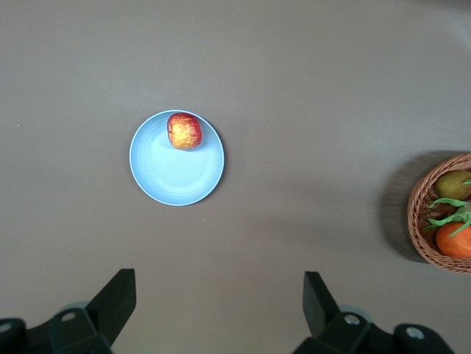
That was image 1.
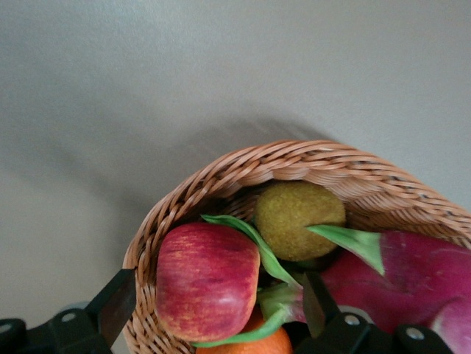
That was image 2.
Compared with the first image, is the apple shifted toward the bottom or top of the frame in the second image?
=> bottom
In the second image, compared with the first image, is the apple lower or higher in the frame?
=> lower
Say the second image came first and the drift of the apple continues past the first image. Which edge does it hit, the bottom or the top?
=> the top
